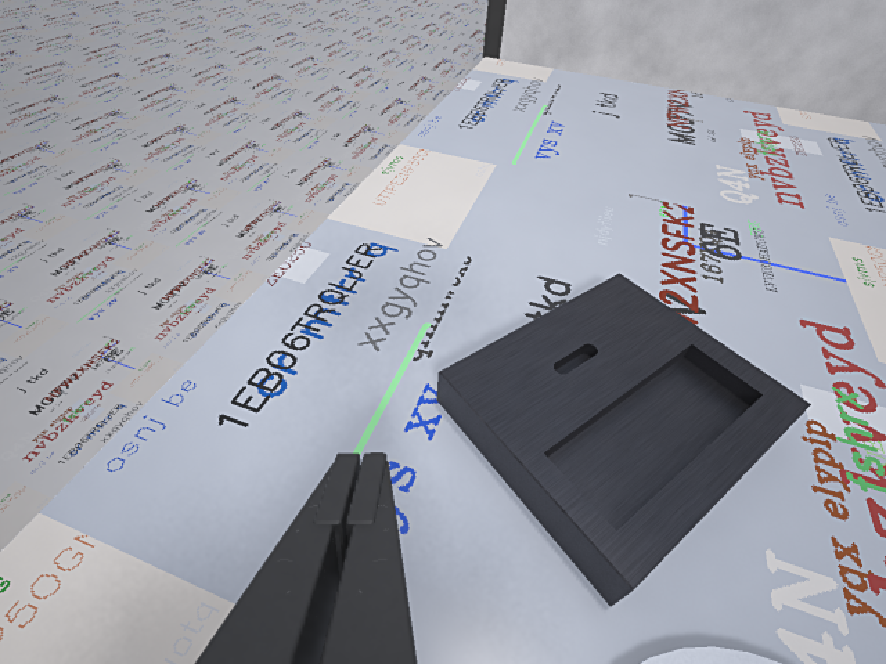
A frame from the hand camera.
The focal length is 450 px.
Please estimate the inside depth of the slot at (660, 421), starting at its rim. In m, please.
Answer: 0.007
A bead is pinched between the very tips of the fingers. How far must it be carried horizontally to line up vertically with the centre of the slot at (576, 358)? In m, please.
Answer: 0.091
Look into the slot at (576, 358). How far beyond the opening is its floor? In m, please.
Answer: 0.006
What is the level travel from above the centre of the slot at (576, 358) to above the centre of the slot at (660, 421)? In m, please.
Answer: 0.035
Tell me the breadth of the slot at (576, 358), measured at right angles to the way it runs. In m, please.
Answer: 0.006
